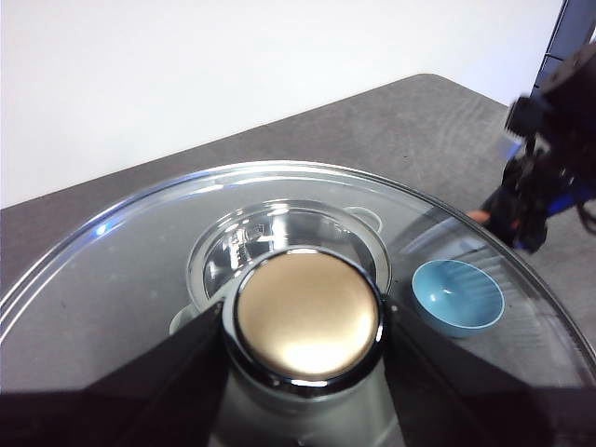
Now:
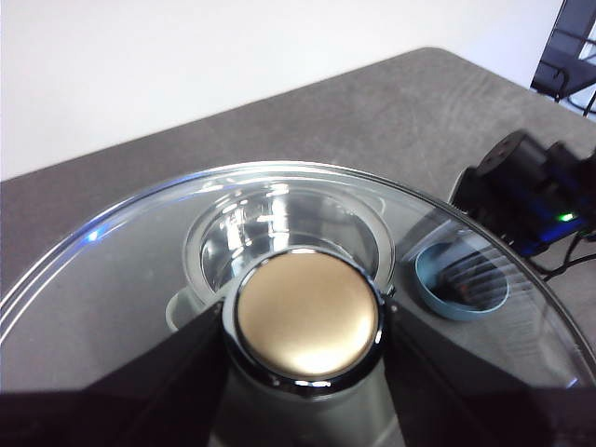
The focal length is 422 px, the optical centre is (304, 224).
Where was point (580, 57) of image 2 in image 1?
hidden
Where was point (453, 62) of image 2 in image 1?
[447, 88]
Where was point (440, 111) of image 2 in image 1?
[435, 134]
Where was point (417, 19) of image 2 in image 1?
[412, 47]
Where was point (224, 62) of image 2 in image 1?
[227, 90]
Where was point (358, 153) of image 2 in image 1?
hidden
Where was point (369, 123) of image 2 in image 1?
[367, 146]
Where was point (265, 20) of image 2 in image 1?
[267, 51]
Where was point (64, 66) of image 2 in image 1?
[75, 95]
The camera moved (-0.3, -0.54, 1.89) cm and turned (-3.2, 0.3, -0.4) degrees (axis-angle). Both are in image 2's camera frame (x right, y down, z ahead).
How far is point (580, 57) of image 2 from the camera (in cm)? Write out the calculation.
Same point in image 1: hidden, so can't triangulate
Estimated depth ≈ 186.8 cm
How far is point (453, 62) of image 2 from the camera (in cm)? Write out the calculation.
Same point in image 1: (447, 88)
Lens distortion: small
With the camera's turn undone = (447, 88) rotated by (3.2, -0.3, 0.4) degrees = (448, 63)
Parallax in x = 448 - 453 = -5 px, too small to triangulate
Estimated depth ≈ 109.4 cm
